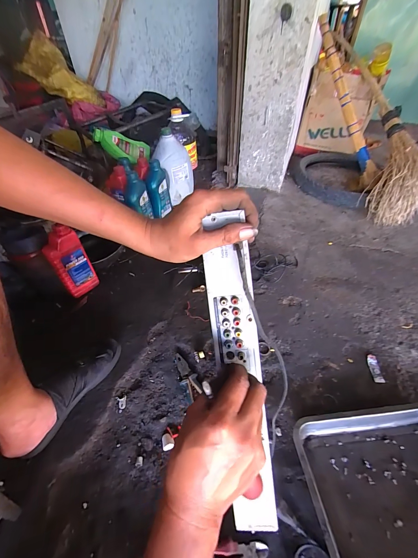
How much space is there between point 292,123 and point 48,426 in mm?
1276

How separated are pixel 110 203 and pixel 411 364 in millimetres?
809

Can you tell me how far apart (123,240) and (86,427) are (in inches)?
18.47

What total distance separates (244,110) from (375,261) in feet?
2.643

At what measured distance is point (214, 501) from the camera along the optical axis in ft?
0.771

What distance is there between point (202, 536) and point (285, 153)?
1.239 metres

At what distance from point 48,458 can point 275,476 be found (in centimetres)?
45.9

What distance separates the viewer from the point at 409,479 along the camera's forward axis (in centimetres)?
49.5

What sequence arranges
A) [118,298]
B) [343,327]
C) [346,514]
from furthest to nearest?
1. [118,298]
2. [343,327]
3. [346,514]

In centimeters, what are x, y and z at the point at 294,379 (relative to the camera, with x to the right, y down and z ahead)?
(21.3, 25.2, 63.6)

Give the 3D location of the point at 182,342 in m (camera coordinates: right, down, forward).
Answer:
(-0.072, 0.174, 0.695)

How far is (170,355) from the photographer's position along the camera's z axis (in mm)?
678

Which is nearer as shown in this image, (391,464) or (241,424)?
(241,424)

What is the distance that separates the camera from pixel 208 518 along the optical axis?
0.231 meters

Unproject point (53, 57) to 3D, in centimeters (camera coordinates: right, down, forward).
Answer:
(-87.2, -123.8, 142.4)

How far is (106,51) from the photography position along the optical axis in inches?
59.42

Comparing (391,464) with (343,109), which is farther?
(343,109)

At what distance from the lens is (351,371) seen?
2.156 ft

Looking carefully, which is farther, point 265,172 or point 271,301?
point 265,172

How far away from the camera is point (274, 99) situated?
3.286 ft

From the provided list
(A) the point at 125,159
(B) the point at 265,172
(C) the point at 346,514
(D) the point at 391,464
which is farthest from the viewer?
(B) the point at 265,172

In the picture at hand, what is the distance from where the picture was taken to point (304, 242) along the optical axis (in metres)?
0.998

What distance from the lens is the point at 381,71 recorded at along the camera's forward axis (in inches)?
52.48
